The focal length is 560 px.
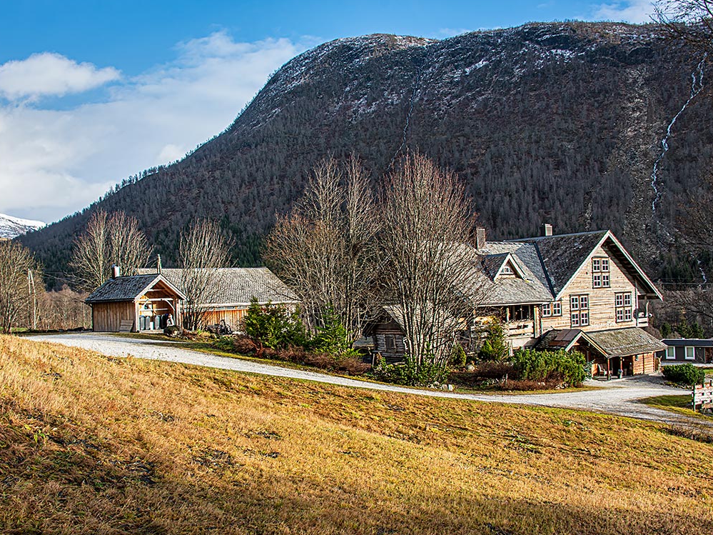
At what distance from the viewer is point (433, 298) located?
94.7 ft

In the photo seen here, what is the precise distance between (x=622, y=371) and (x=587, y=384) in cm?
875

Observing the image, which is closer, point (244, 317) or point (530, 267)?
point (244, 317)

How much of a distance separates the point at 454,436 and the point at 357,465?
4.98m

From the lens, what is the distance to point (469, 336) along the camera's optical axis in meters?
35.3

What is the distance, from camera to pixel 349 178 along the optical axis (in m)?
37.4

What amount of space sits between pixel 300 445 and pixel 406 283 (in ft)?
59.4

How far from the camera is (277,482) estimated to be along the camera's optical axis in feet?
29.5

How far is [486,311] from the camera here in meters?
38.4

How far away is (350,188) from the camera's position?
1414 inches

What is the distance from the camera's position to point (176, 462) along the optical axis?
900 cm

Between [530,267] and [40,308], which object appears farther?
[40,308]

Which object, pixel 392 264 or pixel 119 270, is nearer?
pixel 392 264

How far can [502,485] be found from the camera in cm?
1078

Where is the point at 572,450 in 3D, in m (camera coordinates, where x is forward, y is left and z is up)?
(14.96, -5.78, -4.88)

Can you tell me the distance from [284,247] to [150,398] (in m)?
27.4

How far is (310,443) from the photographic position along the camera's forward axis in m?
11.7

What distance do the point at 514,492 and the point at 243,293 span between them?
43845mm

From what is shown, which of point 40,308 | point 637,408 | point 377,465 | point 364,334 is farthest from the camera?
point 40,308

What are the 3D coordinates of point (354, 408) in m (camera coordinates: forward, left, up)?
(16.64, 0.06, -4.18)

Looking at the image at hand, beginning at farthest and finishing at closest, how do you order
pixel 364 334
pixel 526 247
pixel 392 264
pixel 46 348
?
pixel 526 247 → pixel 364 334 → pixel 392 264 → pixel 46 348

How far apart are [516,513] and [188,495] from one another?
5132mm

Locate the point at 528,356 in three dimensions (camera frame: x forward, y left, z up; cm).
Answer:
(3016, -926, -480)
